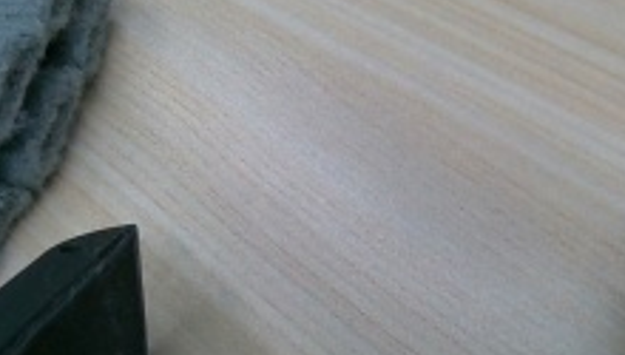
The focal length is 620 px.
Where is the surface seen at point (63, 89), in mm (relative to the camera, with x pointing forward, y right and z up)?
(122, -47, 17)

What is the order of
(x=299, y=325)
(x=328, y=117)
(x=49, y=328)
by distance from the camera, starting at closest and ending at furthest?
(x=49, y=328)
(x=299, y=325)
(x=328, y=117)

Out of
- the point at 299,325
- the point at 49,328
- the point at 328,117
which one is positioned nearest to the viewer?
the point at 49,328

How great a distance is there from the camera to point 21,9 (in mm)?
116

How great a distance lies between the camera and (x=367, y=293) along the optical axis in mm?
105

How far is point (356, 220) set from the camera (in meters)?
0.11

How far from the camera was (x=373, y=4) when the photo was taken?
139 mm

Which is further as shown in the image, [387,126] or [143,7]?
[143,7]

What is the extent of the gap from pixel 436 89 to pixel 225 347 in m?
0.07

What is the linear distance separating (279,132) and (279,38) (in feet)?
0.08

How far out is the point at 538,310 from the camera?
10.1 cm

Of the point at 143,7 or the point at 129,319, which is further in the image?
the point at 143,7

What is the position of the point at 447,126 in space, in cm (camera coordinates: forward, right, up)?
(12.1, 2.7, 1.0)

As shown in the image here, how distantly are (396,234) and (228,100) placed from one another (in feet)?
0.15

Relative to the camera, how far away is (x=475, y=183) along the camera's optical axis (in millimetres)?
114

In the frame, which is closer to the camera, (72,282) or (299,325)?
(72,282)

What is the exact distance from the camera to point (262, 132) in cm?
12.3

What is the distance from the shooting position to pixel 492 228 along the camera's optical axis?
0.11 m

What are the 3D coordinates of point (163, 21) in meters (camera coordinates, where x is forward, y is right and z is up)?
(0.139, -0.032, 0.034)

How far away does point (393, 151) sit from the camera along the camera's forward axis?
0.12 meters

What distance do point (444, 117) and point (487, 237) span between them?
0.03m

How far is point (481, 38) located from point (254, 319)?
0.08 meters
